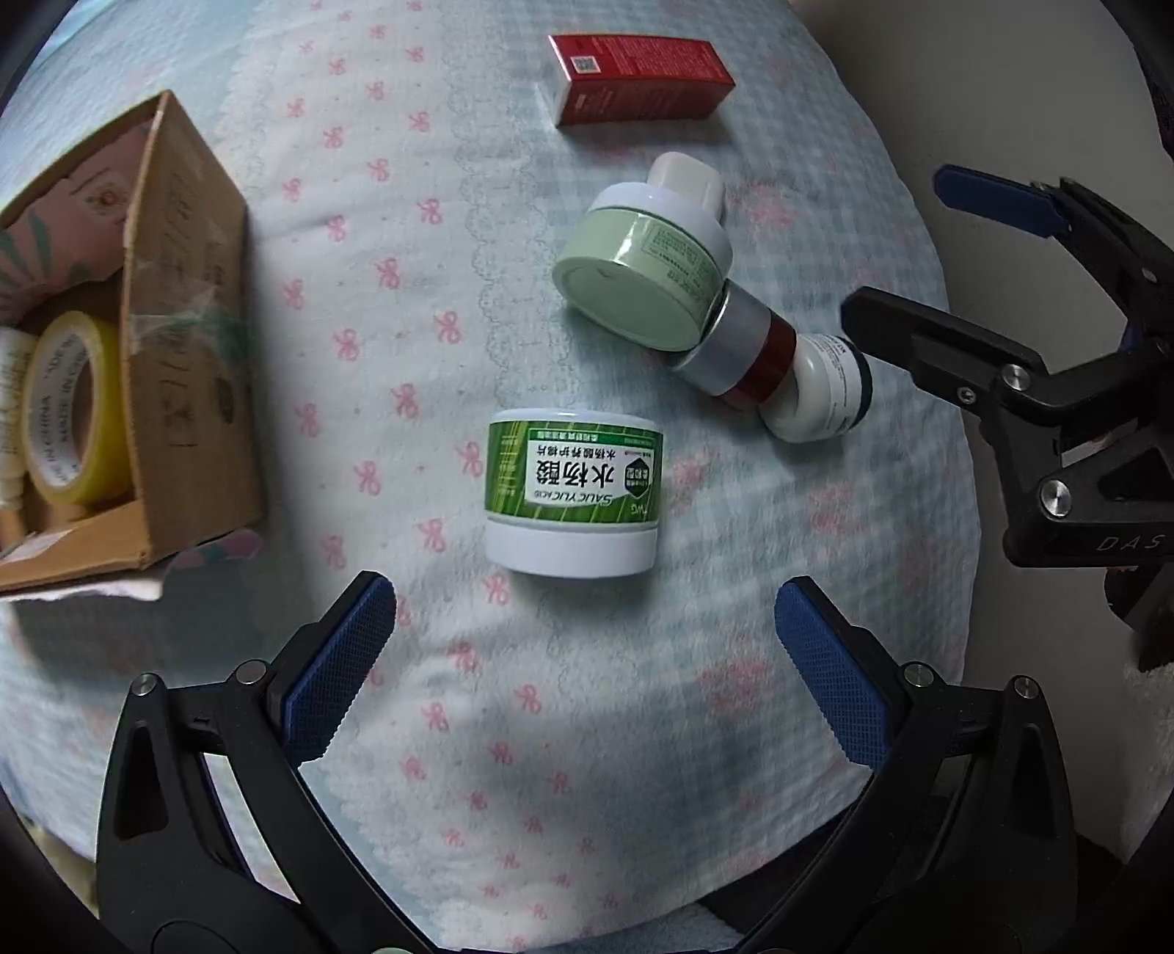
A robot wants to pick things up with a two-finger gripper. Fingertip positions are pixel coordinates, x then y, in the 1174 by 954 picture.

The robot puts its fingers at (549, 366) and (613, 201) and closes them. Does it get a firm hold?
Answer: No

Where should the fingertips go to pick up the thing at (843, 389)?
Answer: [[690, 431], [751, 280]]

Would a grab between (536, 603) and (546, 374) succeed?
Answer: Yes

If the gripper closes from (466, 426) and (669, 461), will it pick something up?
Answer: Yes

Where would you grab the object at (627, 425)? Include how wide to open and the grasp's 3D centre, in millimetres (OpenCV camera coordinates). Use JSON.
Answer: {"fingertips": [[456, 488], [671, 492]], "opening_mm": 86, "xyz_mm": [-8, 15, 174]}

